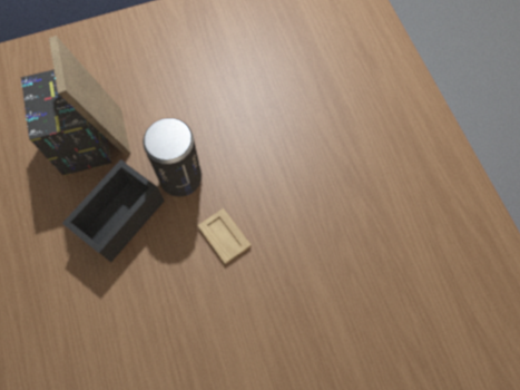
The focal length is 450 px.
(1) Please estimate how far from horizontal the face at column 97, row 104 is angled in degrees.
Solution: approximately 79°
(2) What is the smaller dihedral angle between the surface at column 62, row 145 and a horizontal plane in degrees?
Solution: approximately 90°
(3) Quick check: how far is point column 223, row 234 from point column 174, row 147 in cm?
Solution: approximately 15.3 cm
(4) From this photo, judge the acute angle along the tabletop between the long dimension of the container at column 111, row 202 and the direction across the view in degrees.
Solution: approximately 54°
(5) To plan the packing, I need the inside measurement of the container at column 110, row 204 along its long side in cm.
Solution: approximately 10.4 cm
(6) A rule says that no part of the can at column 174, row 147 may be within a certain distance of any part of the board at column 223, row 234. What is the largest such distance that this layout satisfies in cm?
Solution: approximately 4.8 cm
